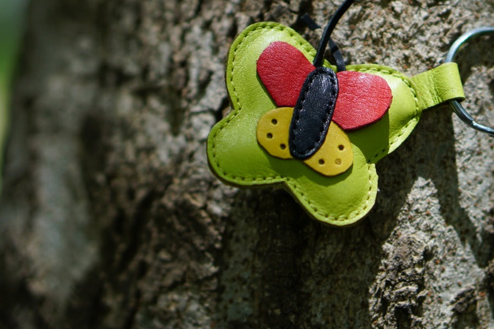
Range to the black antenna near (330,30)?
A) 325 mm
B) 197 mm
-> B
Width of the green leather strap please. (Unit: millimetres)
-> 10 mm.
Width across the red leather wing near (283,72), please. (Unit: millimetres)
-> 16 mm.
